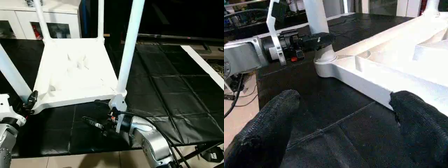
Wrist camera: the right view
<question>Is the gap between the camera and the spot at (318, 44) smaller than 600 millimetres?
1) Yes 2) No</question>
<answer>1</answer>
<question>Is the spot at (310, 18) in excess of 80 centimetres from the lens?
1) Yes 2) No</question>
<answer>2</answer>
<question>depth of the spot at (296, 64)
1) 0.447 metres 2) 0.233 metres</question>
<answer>1</answer>
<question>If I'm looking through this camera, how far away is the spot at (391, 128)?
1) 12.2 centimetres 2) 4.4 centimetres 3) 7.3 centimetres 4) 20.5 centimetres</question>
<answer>4</answer>
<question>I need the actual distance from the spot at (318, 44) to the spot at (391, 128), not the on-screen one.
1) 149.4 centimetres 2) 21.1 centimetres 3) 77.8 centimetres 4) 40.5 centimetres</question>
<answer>2</answer>
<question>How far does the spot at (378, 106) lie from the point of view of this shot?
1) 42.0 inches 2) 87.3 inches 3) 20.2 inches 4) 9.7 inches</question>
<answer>4</answer>
